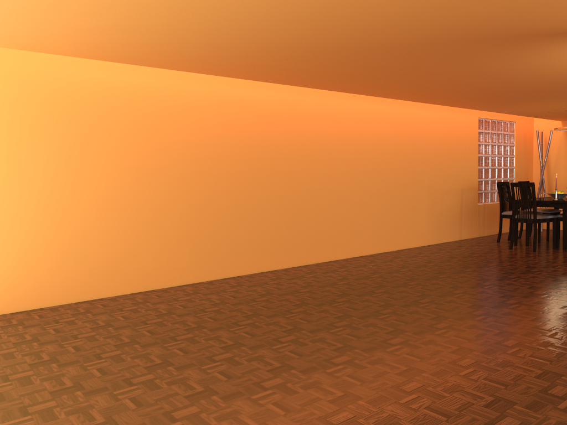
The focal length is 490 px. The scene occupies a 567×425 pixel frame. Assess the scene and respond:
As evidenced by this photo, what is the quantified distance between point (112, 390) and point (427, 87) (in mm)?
3725

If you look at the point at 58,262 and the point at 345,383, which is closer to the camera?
the point at 345,383

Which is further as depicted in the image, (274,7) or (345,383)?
(274,7)

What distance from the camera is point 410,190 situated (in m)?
6.10

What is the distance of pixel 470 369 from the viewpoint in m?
2.26

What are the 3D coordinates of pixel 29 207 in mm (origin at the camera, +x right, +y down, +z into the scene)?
(-1792, -37, 3458)

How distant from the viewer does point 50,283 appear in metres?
3.57

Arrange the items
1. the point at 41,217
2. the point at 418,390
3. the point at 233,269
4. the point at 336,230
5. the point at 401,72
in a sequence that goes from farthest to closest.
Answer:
the point at 336,230, the point at 233,269, the point at 401,72, the point at 41,217, the point at 418,390

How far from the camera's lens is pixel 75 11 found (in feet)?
7.72

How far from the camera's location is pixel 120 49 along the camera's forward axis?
9.99 ft

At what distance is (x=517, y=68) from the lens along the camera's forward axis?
383 centimetres

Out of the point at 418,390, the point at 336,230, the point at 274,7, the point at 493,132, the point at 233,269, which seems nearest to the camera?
the point at 418,390

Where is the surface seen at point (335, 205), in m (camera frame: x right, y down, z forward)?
(0.56, -0.07, 5.31)

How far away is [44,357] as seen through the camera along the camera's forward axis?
8.27 ft

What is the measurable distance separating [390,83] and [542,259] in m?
2.53

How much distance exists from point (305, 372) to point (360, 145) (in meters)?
3.67

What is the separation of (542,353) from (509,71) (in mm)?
2419

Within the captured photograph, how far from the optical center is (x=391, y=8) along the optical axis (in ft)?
7.87

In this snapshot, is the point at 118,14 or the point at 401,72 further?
the point at 401,72

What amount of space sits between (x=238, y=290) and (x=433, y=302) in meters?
1.51

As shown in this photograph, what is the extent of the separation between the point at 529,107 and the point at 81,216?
5253 mm

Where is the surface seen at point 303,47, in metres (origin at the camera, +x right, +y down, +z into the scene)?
(0.13, -1.04, 3.08)

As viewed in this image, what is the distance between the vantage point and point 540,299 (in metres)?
3.49
